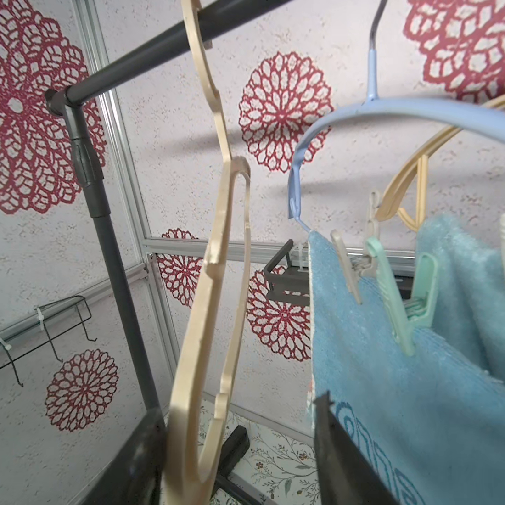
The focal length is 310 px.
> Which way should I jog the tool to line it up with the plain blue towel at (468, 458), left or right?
right
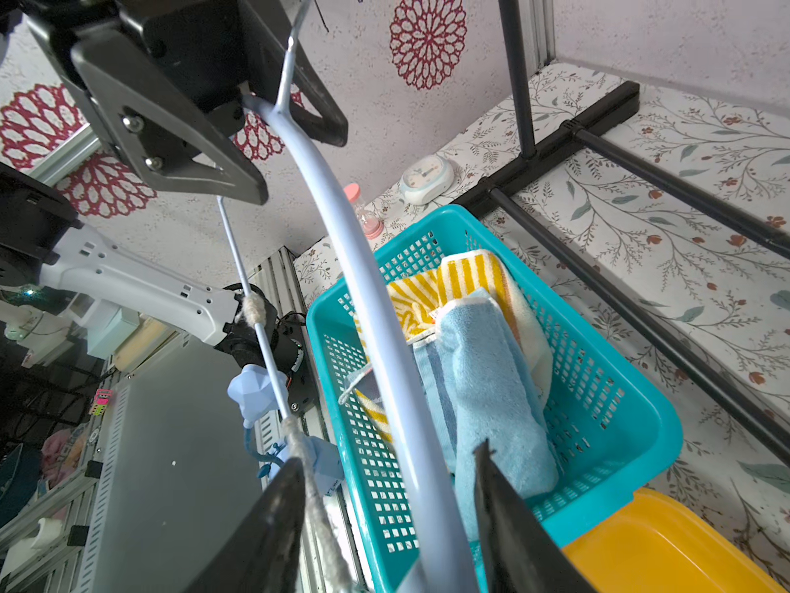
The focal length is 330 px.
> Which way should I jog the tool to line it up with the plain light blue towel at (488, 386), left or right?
right
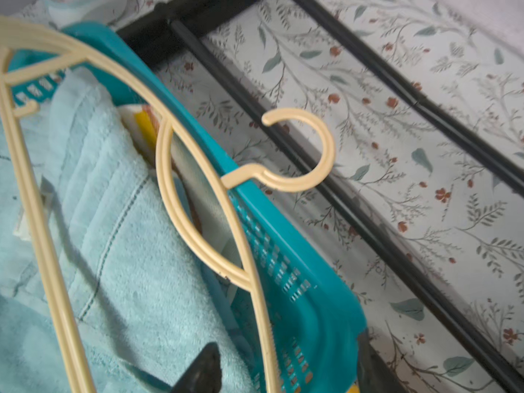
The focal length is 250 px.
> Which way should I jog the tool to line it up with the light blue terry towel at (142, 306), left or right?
left
